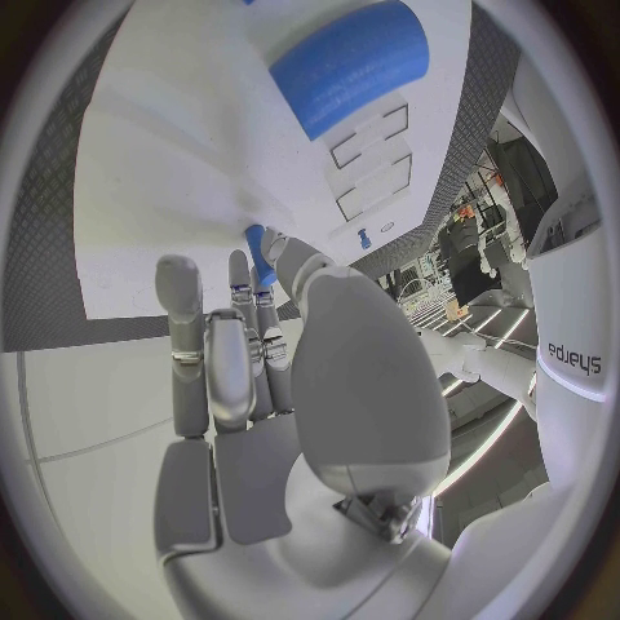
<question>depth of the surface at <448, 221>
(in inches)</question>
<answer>48.5</answer>
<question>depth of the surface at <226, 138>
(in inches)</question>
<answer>2.7</answer>
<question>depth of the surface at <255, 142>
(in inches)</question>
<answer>3.0</answer>
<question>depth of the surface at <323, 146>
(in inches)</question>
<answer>3.6</answer>
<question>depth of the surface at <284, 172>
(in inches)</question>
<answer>4.0</answer>
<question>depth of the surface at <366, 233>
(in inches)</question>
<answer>9.1</answer>
